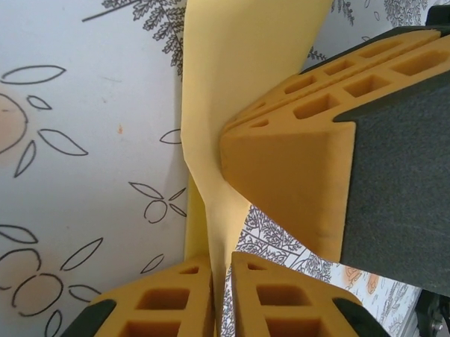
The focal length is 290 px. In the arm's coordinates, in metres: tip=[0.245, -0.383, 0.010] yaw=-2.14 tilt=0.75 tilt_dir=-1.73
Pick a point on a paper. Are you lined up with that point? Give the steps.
Paper: pixel (257, 45)
Spot straight below the gripper: (222, 267)
Error right in the image ~ 0.015 m
Error up in the image ~ 0.069 m
Image right, in the arm's axes = (cos(yaw), sin(yaw)) = (cos(-2.14), sin(-2.14)) = (-0.539, -0.842)
Image up, in the arm's axes = (-sin(yaw), cos(yaw)) = (0.842, -0.539)
Move = error right * image right + error up * image up = 0.015 * (-0.539, -0.842) + 0.069 * (0.842, -0.539) = (0.050, -0.050) m
Target = tip + move = (0.245, -0.383) + (0.050, -0.050) = (0.295, -0.433) m
Distance to move = sqrt(0.050**2 + (-0.050)**2) = 0.071 m
Lined up (within 0.02 m)? 0.071 >= 0.02, so no
